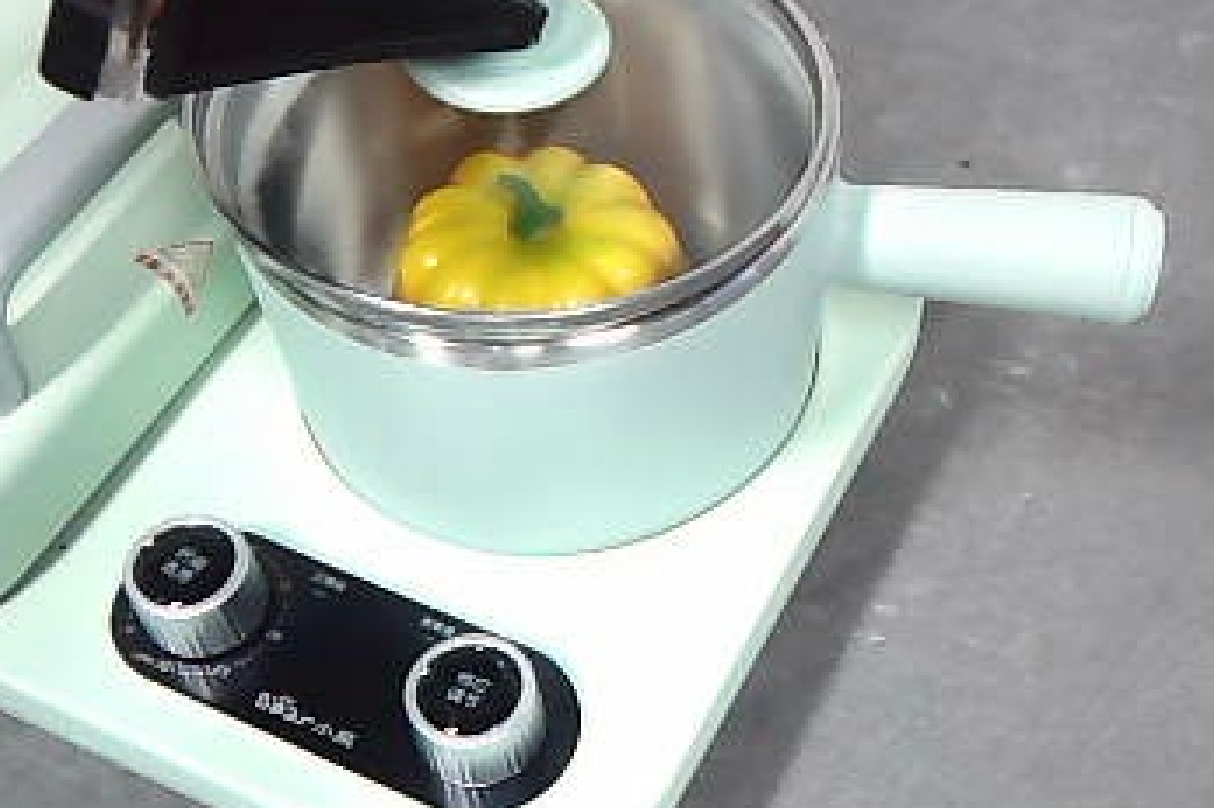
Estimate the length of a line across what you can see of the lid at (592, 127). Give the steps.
True size ≈ 14.9 cm
Opposite edges: (291, 295), (799, 13)
Apparent size = sqrt((799 - 291)^2 + (295 - 13)^2) = 581 px
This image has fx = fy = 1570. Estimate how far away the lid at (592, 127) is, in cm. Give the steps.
Depth = focal length * true size / apparent size = 1570 * 14.9 / 581 = 40.3 cm
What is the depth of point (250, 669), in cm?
41.1
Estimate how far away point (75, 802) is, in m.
0.46
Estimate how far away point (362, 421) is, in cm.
40.2
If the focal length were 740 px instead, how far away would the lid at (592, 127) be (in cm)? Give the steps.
Depth = focal length * true size / apparent size = 740 * 14.9 / 581 = 19.0 cm
